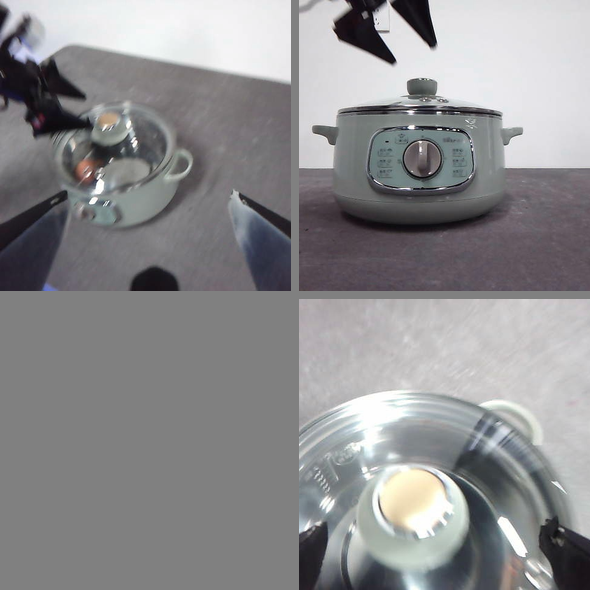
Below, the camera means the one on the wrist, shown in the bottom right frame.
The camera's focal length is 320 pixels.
### Is the knob at x=412, y=519 located at the right of the gripper, in this picture? Reply YES or NO.
NO

### gripper pushed 6 centimeters where it points... still short of the knob at x=412, y=519? Reply YES or NO.
NO

